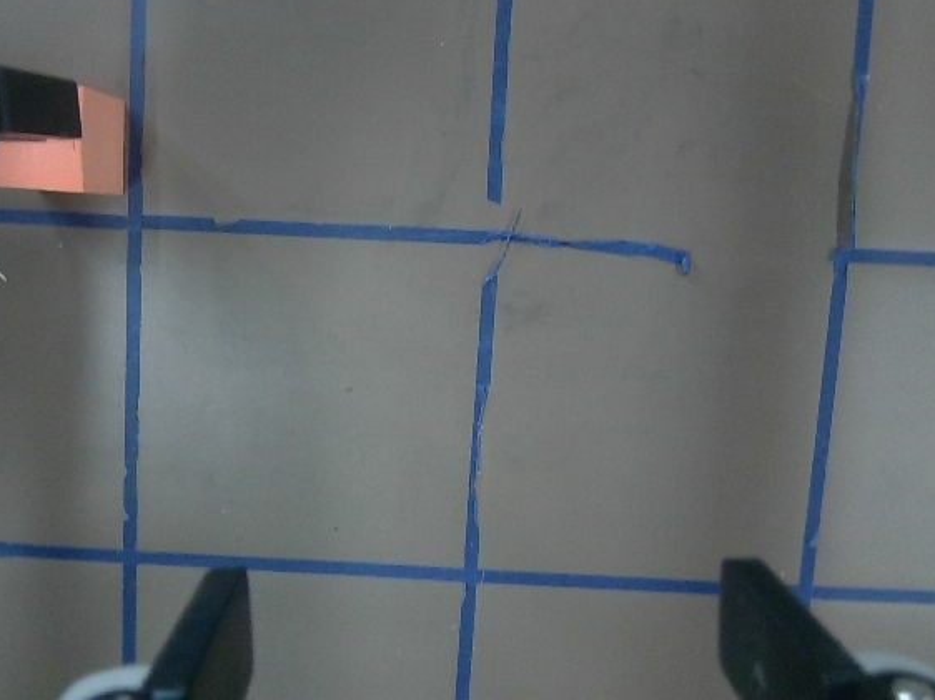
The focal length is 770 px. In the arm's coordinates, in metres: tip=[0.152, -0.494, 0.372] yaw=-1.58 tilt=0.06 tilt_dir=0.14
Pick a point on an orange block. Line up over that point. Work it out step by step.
Orange block: at (59, 163)
Going straight down, the gripper lands at: (450, 364)
Offset right in the image ≈ -0.232 m
Offset up in the image ≈ 0.133 m
Image right, in the arm's axes = (cos(yaw), sin(yaw)) = (cos(-1.58), sin(-1.58)) = (-0.009, -1.000)
Image up, in the arm's axes = (-sin(yaw), cos(yaw)) = (1.000, -0.009)
Move = offset right × image right + offset up × image up = -0.232 × (-0.009, -1.000) + 0.133 × (1.000, -0.009) = (0.135, 0.231) m
New position = tip + move = (0.152, -0.494) + (0.135, 0.231) = (0.287, -0.263) m
Length of the move = √(0.135² + 0.231²) = 0.268 m
Lined up before moving (within 0.02 m)? 0.268 ≥ 0.02, so no
